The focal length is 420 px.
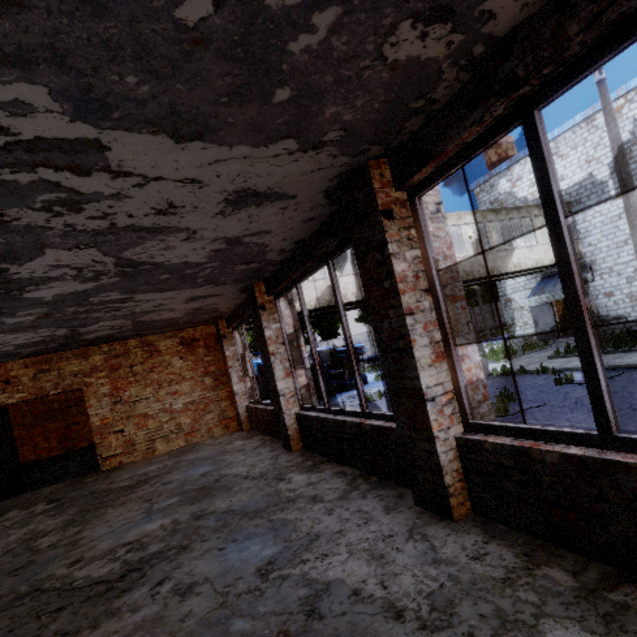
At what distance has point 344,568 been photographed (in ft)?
10.3

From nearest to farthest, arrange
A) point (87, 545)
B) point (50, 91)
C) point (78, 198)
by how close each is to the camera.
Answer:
1. point (50, 91)
2. point (78, 198)
3. point (87, 545)

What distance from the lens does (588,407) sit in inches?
389

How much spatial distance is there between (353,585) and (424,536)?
77 cm

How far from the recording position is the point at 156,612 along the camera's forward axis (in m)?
3.21

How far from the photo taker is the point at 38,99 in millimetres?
2175

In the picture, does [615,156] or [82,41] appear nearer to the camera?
[82,41]

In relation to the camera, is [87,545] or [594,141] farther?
[594,141]

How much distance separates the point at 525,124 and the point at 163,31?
6.75ft

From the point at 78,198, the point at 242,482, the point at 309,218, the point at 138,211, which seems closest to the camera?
the point at 78,198

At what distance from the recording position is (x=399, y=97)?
2811 millimetres

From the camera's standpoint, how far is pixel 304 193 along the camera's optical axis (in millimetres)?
4097

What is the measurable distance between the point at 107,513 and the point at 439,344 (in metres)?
5.92

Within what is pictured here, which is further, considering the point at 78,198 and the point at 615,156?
the point at 615,156

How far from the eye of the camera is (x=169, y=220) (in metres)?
4.04

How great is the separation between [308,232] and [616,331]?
21810mm

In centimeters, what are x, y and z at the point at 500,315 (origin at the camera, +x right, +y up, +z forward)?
(2236, 19, 4976)

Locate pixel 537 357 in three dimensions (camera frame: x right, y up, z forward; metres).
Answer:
(11.23, -2.05, 20.62)

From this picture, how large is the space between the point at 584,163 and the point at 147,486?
23.9 meters

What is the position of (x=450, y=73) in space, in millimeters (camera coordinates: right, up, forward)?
(837, 1534, 2671)

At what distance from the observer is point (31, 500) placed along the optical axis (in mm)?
9109

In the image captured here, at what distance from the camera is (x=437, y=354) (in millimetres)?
3605

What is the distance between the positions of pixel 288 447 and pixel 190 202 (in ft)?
17.4
